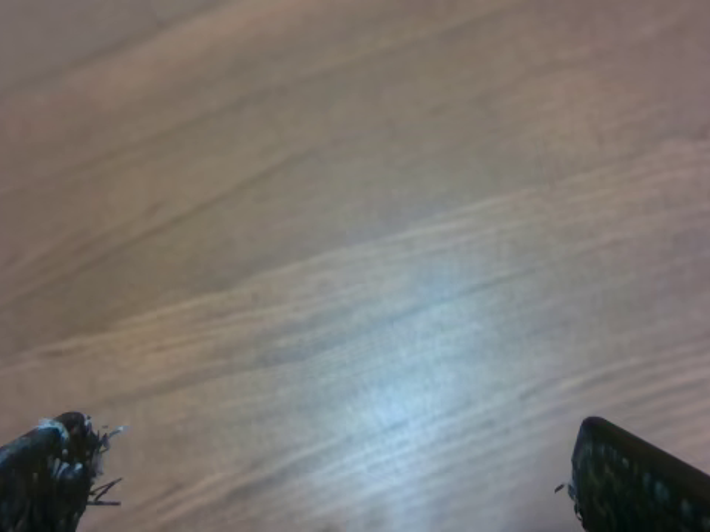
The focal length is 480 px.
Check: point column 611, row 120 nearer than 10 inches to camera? no
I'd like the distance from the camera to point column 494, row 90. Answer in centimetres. 47.3
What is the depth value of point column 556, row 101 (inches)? 18.0
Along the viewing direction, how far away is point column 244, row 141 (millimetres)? 515
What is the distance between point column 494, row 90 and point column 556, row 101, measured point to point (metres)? 0.059
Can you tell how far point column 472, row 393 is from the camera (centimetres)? 38.8
